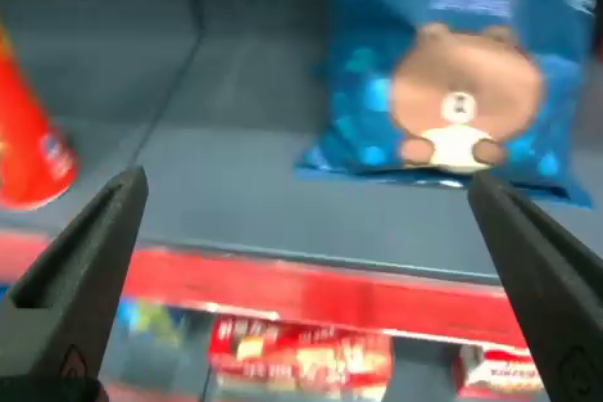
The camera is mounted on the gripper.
Hey, how wide's the bear at pixel (467, 80) (centimetres)? Tell me briefly.
Answer:
Looks like 8.5 cm.
